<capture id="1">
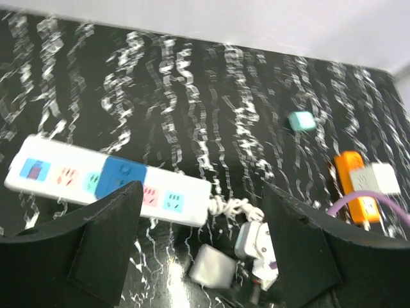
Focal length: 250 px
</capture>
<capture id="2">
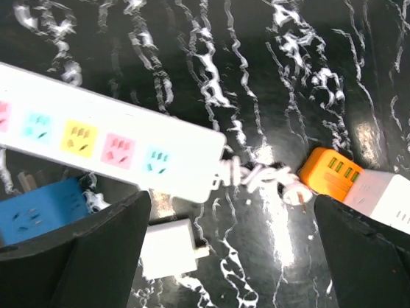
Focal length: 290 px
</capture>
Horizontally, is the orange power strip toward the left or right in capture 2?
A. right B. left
A
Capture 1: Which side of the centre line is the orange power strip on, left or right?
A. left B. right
B
